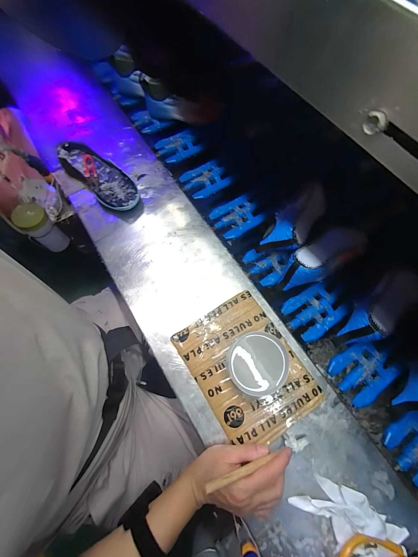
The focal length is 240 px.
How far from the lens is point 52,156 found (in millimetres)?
732

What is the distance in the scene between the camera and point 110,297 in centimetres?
61.8

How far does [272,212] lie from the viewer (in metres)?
0.57

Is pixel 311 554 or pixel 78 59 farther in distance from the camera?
pixel 78 59

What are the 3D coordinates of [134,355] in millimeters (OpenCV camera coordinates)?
(-186, 193, 591)

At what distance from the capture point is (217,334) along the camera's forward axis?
1.450 feet

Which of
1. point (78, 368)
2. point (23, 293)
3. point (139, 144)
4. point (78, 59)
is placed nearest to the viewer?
point (23, 293)

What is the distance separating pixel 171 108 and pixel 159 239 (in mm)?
427

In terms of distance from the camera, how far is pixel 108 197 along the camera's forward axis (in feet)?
1.82

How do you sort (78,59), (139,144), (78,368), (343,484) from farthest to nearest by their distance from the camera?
(78,59) > (139,144) > (343,484) > (78,368)

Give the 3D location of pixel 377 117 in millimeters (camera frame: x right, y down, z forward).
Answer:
(130, -125, 183)

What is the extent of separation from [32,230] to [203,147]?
52.2 centimetres

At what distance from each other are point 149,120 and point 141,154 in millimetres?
192

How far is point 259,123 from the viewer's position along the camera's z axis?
0.62 meters

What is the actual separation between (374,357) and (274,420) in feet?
0.80

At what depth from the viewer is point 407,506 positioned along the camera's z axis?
366 mm

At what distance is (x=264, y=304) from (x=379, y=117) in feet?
1.12

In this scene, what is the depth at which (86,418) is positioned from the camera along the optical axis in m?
0.32

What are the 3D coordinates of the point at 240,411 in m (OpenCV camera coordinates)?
(0.054, 0.227, 0.401)

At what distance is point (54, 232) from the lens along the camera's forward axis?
66.0cm

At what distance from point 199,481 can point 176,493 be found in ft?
0.12

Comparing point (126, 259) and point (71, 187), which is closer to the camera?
point (126, 259)

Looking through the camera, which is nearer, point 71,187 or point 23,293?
point 23,293
